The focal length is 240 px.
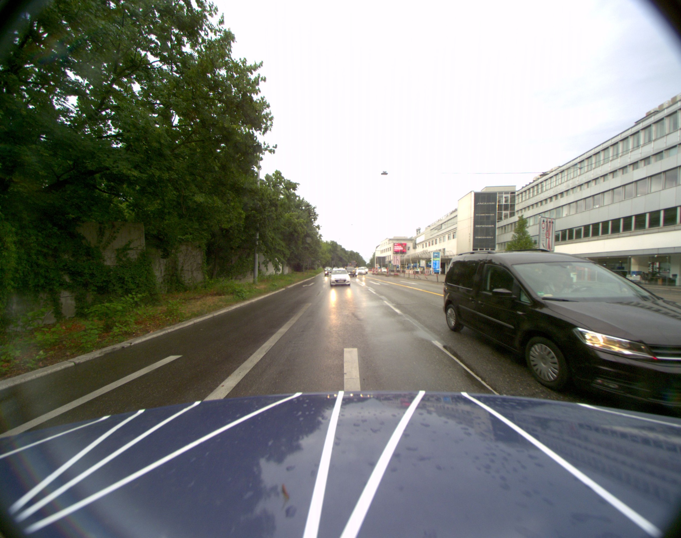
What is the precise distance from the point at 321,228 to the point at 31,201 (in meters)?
36.1

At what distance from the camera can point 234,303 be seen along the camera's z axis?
10814mm

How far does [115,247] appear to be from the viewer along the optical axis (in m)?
8.34

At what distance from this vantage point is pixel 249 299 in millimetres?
12322

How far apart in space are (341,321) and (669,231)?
33.0 m

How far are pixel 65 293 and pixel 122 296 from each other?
1.30m

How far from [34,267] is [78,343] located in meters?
3.55

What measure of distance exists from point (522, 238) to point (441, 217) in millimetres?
40986

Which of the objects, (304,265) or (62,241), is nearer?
(62,241)

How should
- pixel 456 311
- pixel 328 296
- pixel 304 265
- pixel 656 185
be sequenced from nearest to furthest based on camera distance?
pixel 456 311 < pixel 328 296 < pixel 656 185 < pixel 304 265

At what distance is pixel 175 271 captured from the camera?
12636 millimetres

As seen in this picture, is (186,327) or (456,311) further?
(186,327)

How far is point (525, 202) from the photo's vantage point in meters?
49.8

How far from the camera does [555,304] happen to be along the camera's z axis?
4.08 meters

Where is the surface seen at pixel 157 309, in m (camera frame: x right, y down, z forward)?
(-6.80, 1.38, 8.80)

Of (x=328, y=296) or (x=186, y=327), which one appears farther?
(x=328, y=296)

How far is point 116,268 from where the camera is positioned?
8315 mm

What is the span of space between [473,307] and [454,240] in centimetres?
6760

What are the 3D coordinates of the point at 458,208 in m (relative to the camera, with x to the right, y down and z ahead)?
(30.79, -16.74, 63.25)

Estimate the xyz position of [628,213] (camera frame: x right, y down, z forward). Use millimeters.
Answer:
(30022, -6026, 25049)

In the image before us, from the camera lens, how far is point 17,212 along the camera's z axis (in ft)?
19.4

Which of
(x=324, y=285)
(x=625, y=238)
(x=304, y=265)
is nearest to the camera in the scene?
(x=324, y=285)

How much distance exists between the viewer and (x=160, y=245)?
10865 mm
